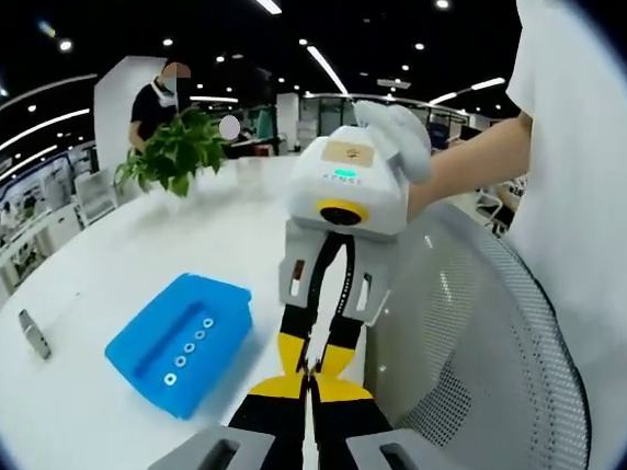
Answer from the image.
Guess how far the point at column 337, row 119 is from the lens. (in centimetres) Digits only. 485.3
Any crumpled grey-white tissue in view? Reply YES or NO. NO
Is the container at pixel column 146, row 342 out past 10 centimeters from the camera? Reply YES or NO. YES
